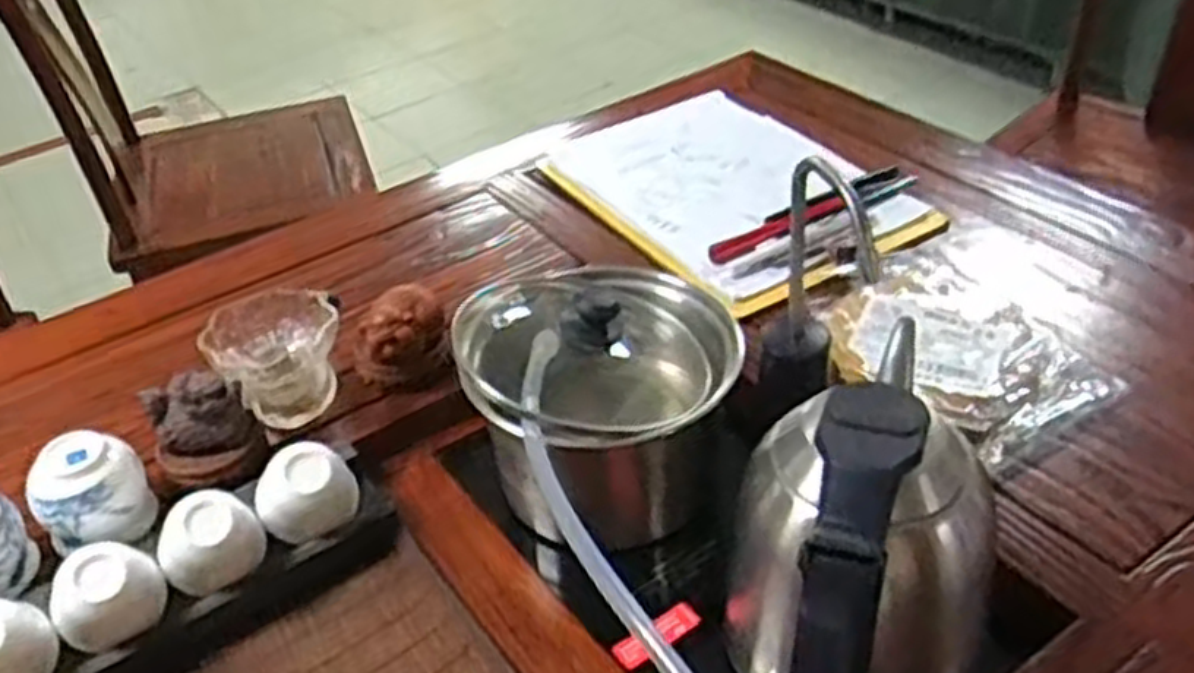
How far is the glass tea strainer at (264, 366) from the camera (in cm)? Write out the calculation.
Endpoints: (196, 338), (336, 338)
Real size ≈ 10.0 cm
Size in the image = 336 - 196 = 140 px
Focal length ≈ 1060 px
Depth = focal length · real size / size in the image = 1060 · 10.0 / 140 = 75.7 cm
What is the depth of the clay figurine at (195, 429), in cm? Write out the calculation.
Endpoints: (190, 369), (224, 486)
Real size ≈ 8.1 cm
Size in the image = √((224 - 190)² + (486 - 369)²) = 122 px
Depth = focal length · real size / size in the image = 1060 · 8.1 / 122 = 70.4 cm
